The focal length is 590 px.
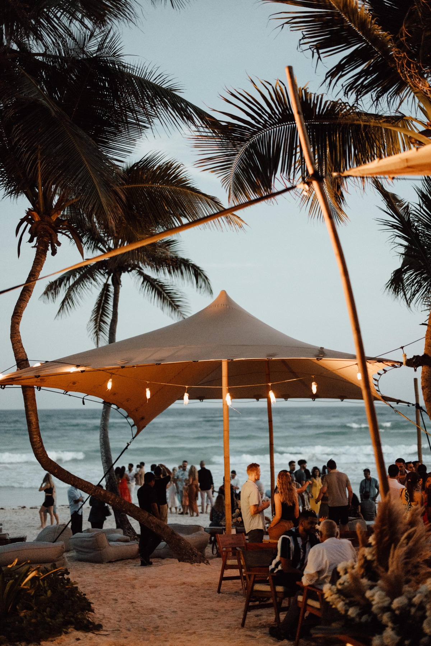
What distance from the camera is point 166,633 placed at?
559 centimetres

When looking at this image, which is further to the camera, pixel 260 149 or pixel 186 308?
pixel 186 308

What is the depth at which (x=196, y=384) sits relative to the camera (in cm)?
1105

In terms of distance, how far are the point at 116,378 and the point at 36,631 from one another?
5.07m

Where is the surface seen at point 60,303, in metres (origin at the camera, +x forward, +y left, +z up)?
(18.22, 4.80, 0.61)

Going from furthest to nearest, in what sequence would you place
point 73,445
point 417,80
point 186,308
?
point 73,445, point 186,308, point 417,80

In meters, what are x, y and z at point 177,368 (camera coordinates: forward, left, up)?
(10.27, 0.66, -0.80)

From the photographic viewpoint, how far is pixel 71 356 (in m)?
8.30

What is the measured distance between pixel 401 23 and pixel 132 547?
8.32 metres

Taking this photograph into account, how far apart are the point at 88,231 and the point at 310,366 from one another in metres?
7.39

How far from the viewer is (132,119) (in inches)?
384

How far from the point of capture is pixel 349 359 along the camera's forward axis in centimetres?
770

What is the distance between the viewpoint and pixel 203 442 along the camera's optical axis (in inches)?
1954

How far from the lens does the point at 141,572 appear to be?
8.64 m

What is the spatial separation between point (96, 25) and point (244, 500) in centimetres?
774

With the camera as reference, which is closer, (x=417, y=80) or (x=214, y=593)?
(x=417, y=80)

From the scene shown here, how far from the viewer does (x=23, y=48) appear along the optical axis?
9.20 m

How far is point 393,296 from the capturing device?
461 inches

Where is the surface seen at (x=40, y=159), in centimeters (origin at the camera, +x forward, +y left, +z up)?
(858, 256, 239)

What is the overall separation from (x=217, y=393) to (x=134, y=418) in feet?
5.84

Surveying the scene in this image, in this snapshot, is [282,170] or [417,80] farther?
[282,170]

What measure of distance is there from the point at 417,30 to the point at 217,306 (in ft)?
16.0

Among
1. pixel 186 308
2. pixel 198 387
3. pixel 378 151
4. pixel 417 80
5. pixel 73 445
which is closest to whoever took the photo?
pixel 417 80
